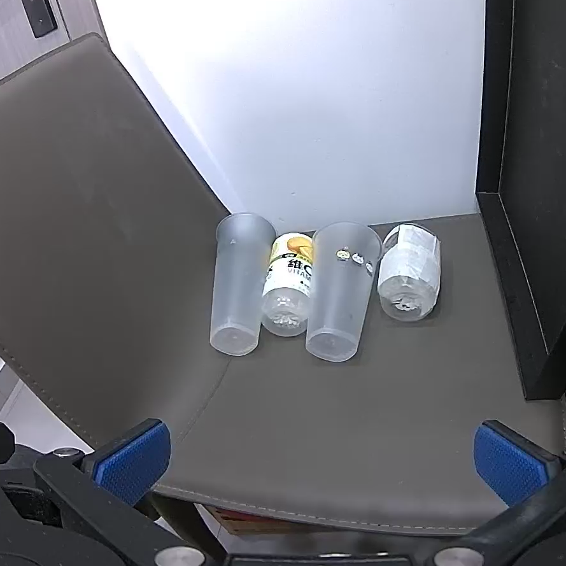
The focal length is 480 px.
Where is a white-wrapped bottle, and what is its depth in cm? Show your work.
Location: (291, 266)
Edge pixels: (265, 282), (310, 286)
Apparent size = sqrt((310 - 265)^2 + (286 - 282)^2) = 45 px
True size: about 5.2 cm
Depth = focal length * true size / apparent size = 480 * 5.2 / 45 = 55.5 cm
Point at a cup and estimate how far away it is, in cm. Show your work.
Location: (347, 249)
Edge pixels: (311, 289), (370, 294)
Apparent size = sqrt((370 - 311)^2 + (294 - 289)^2) = 59 px
True size: about 6.3 cm
Depth = focal length * true size / apparent size = 480 * 6.3 / 59 = 51.3 cm
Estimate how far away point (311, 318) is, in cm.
49.3
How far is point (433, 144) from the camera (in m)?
0.585
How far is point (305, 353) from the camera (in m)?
0.516
